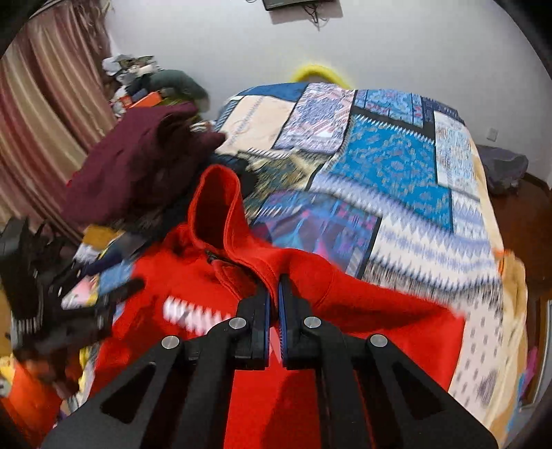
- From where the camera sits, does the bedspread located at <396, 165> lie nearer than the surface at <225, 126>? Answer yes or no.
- yes
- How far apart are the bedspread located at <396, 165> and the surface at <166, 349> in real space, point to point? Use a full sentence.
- In the real scene, the bedspread located at <396, 165> and the surface at <166, 349> are separated by 47.1 centimetres, point to point.
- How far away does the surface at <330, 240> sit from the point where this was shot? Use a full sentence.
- From where the picture was taken, the surface at <330, 240> is about 28.0 centimetres away.
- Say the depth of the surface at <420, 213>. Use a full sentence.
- From the look of it, the surface at <420, 213> is 29.2 centimetres from the camera.
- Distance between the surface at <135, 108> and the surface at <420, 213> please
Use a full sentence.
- The vector from the surface at <135, 108> to the surface at <420, 213> has a length of 62.7 centimetres.
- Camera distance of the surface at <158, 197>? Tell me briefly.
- The surface at <158, 197> is at a depth of 26.1 centimetres.
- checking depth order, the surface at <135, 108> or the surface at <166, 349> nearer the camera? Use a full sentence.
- Looking at the surface at <135, 108> and the surface at <166, 349>, the camera sits closer to the surface at <166, 349>.
